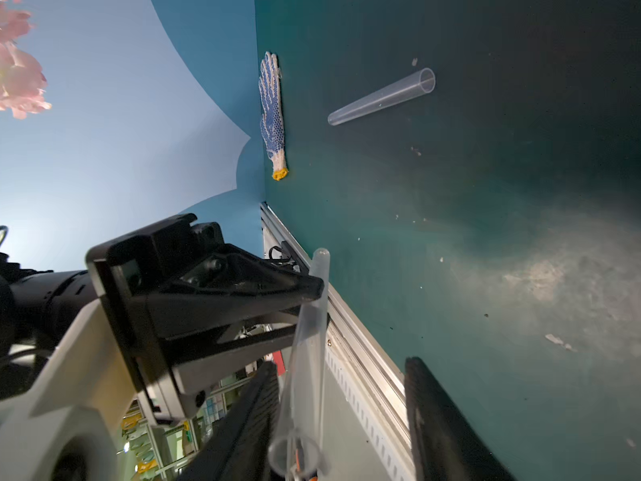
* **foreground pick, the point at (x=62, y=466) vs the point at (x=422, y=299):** the point at (x=62, y=466)
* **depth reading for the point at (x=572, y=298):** 12.6 centimeters
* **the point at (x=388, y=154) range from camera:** 22.7 centimeters
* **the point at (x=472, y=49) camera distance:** 14.7 centimeters
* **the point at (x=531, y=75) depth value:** 12.4 centimeters
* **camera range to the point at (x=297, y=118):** 39.7 centimeters
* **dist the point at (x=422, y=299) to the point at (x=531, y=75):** 15.5 centimeters
